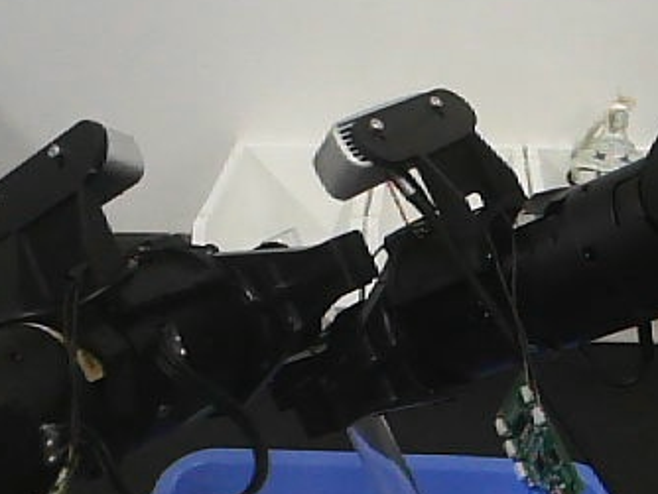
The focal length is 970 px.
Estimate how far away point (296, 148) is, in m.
1.049
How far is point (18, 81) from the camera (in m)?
1.044
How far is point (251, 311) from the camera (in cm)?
37.2
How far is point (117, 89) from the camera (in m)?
1.033
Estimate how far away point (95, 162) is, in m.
0.347
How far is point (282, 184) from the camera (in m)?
1.063
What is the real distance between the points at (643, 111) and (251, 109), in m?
0.418
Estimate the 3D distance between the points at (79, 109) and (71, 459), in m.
0.830
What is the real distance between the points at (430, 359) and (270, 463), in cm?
38.9
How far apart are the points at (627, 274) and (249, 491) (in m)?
0.491
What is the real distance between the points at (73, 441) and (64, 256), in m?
0.092
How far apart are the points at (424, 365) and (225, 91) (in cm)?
70.3
